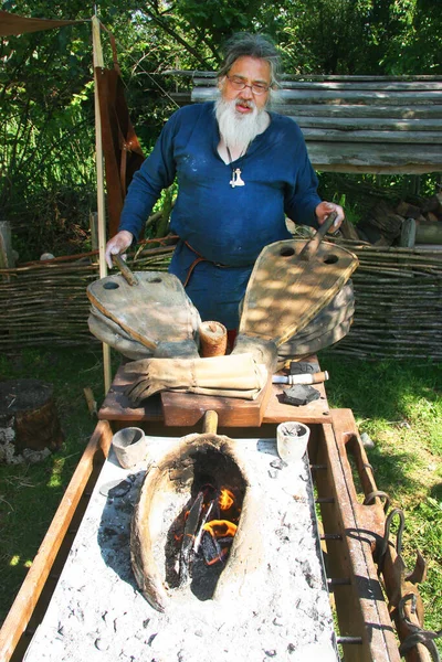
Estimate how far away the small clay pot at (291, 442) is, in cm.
189.4
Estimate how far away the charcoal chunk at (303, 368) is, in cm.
228.5
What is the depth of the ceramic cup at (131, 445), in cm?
188.0
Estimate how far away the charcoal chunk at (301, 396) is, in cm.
215.6
